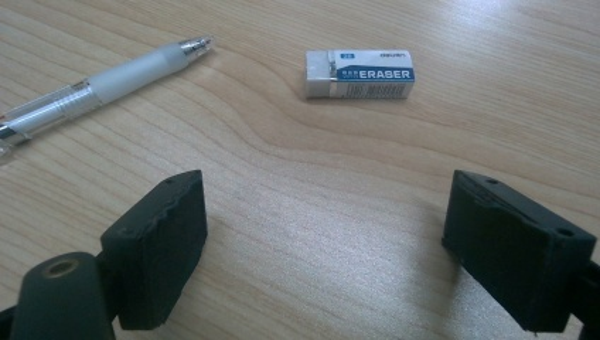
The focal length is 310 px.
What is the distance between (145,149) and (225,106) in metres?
0.036

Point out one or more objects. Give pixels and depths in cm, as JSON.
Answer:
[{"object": "eraser", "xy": [360, 72], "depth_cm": 12.3}]

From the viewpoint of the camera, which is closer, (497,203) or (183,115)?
(497,203)

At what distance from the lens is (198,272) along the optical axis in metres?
0.099

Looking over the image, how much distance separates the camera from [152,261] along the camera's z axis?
2.43 inches

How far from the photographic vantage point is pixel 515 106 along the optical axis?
133 millimetres

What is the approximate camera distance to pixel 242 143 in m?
0.121

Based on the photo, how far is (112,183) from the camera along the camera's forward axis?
4.44 inches

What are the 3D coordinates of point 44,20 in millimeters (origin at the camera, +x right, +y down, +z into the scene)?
(-129, -75, 154)

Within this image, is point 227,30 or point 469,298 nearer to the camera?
point 469,298

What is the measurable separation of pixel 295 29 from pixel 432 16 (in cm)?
7.2

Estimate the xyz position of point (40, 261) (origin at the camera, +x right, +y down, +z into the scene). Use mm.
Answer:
(-85, 30, 100)

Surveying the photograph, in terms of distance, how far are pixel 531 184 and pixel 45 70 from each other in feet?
0.692

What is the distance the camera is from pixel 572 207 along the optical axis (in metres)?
0.112

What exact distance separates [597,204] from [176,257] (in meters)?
0.145

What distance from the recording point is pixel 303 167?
117 millimetres

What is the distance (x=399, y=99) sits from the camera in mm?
133

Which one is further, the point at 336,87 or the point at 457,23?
the point at 457,23
